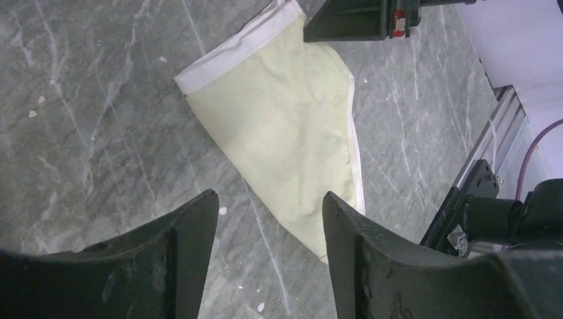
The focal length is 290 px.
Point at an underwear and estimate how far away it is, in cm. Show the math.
Location: (292, 133)
Opposite edges: (229, 38), (364, 210)
Size in the image = √((364 − 229)² + (210 − 38)²) = 219 px
Real size ≈ 22.3 cm
Distance = focal length × real size ÷ size in the image = 290 × 22.3 ÷ 219 = 29.5 cm
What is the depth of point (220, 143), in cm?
24.4
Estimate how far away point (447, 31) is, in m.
0.43
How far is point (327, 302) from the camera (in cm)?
29.4
